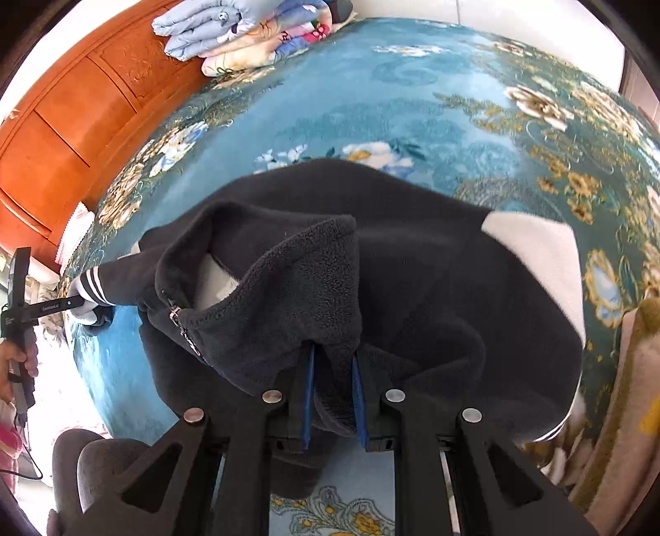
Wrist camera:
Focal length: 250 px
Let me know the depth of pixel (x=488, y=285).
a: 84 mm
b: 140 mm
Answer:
b
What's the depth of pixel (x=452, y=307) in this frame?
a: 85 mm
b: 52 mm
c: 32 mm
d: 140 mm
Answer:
d
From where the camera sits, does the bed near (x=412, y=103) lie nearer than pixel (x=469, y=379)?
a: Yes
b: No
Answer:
b
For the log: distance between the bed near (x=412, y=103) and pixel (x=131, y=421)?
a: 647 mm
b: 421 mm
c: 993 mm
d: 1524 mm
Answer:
a
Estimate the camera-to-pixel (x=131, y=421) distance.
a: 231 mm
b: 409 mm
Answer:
a
